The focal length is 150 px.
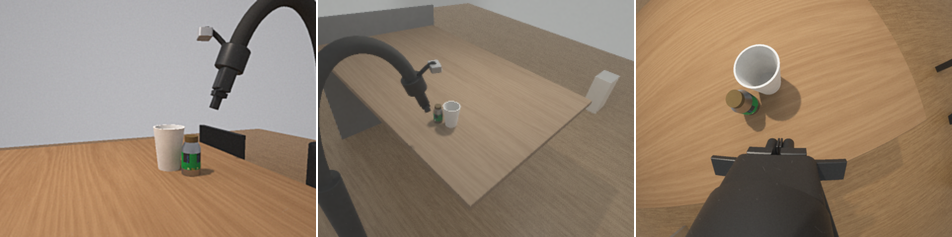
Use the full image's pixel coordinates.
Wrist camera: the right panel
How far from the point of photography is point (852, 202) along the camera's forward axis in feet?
3.630

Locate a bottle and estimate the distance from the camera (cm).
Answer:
(742,102), 24.3 cm

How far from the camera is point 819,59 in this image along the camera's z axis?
0.321m

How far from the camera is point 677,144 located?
1.078 ft

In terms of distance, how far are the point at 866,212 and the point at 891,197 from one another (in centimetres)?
27.5

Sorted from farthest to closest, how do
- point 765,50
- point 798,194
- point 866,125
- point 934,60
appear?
point 934,60, point 866,125, point 765,50, point 798,194

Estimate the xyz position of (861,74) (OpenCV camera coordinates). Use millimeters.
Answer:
(152, -100, 315)

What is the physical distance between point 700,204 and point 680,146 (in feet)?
4.283

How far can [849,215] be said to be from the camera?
110.0cm

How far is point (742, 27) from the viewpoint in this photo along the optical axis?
335 mm

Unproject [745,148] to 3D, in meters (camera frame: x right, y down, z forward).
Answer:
(-0.105, 0.064, 0.319)

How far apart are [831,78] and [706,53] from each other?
324 millimetres

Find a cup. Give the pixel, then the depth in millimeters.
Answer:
(758,69), 294 millimeters

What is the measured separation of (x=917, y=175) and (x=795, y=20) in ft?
5.260

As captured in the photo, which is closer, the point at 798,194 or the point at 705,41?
the point at 798,194

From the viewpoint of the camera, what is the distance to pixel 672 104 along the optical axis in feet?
1.099

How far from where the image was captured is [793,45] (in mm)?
325

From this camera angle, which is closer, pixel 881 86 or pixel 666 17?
pixel 881 86

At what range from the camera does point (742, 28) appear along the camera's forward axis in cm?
33.5
